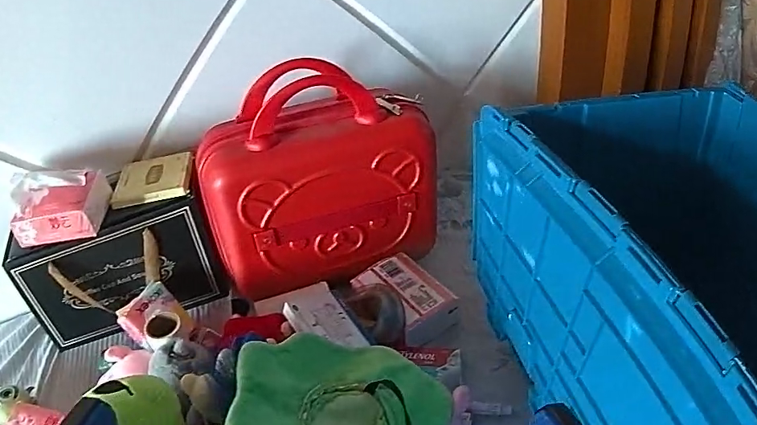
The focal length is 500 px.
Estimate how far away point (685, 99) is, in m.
0.440
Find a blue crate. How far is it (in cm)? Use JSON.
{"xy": [641, 328], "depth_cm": 24.7}
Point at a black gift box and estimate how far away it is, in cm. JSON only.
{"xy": [112, 271], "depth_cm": 60.0}
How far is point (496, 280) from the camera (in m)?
0.469
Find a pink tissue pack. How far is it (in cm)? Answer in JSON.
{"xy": [59, 194], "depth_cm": 52.8}
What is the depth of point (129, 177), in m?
0.616
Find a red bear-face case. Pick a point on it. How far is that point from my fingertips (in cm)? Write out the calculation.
Where the fingertips would meet: pixel (317, 394), depth ≈ 13.1 cm
Red bear-face case: pixel (320, 191), depth ≈ 56.7 cm
Ahead = object depth - fingertip depth = 56.7 - 13.1 = 43.6 cm
Right of the fingertips ≈ 0.2 cm
Down from the fingertips ≈ -11.9 cm
Total distance = sqrt(ahead^2 + right^2 + down^2) = sqrt(43.6^2 + 0.2^2 + (-11.9)^2) = 45.2 cm
